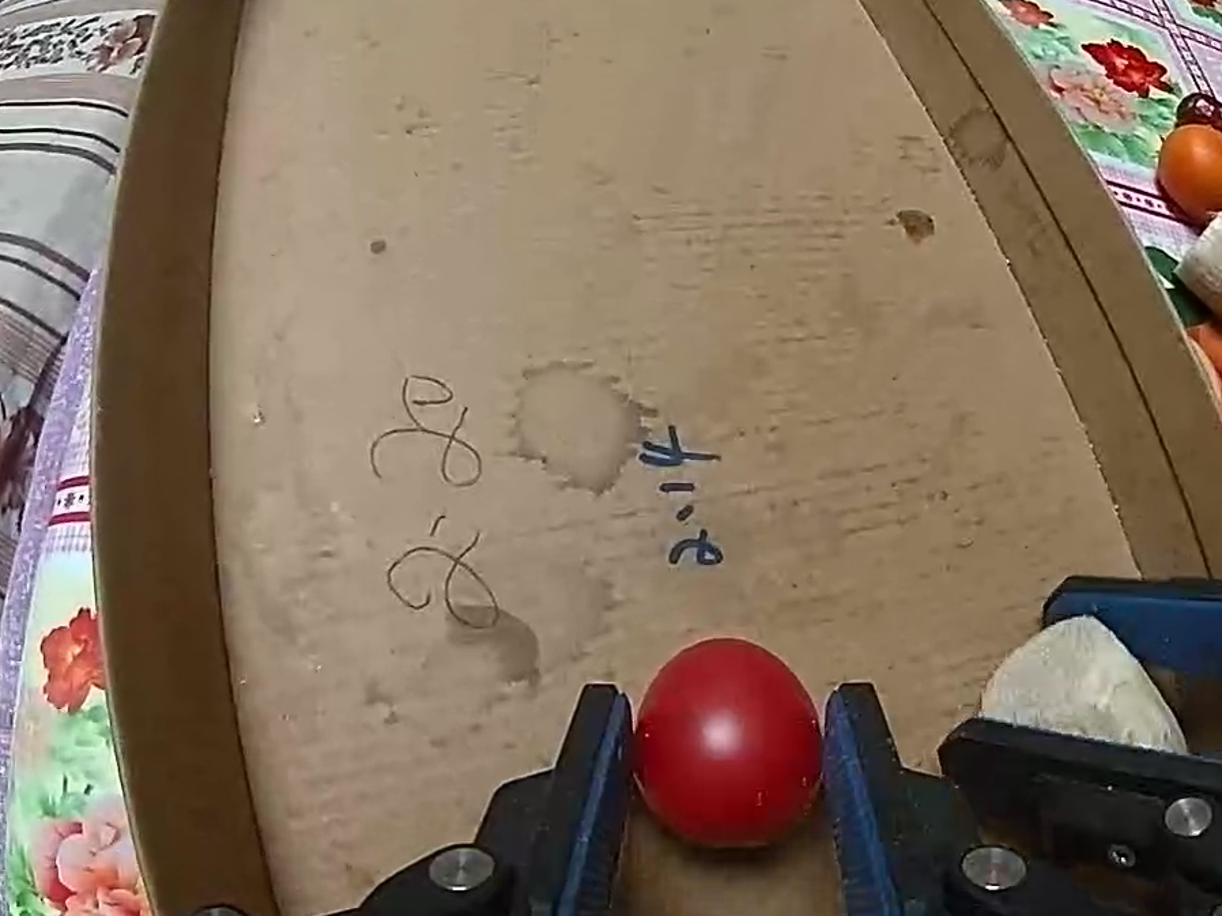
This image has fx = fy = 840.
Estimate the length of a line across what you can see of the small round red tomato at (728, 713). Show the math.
Actual span ≈ 3.3 cm
Opposite edges: (728, 637), (728, 851)
Span in pixels = 851 - 637 = 214 px
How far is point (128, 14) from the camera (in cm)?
40.9
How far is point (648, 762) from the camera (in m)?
0.121
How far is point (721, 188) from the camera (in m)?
0.192
